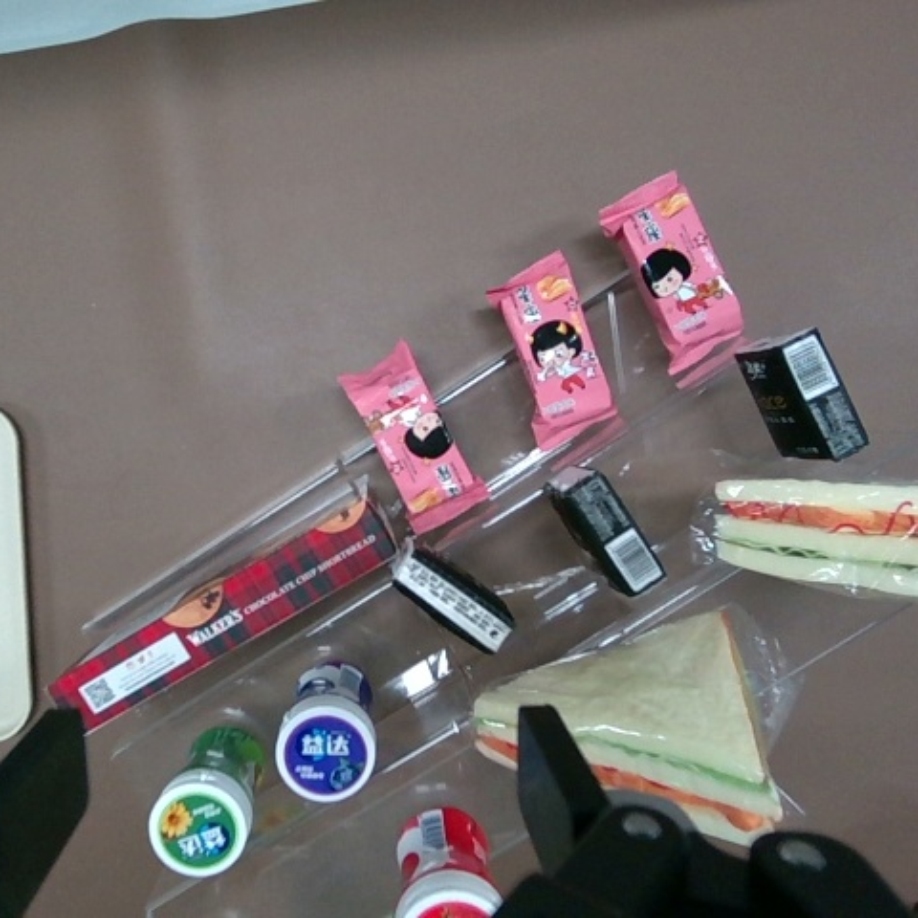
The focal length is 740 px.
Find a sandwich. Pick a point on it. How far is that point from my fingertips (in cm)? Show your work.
Where the fingertips would meet: at (308, 713), depth ≈ 15.5 cm
Sandwich: at (857, 536), depth ≈ 34.8 cm
Ahead = object depth - fingertip depth = 34.8 - 15.5 = 19.3 cm
Right of the fingertips ≈ 25.0 cm
Down from the fingertips ≈ -1.7 cm
Straight-line distance = √(ahead² + right² + down²) = √(19.3² + 25.0² + (-1.7)²) = 31.6 cm
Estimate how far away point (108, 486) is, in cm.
57.0
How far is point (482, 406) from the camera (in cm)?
55.5
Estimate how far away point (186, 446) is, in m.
0.57
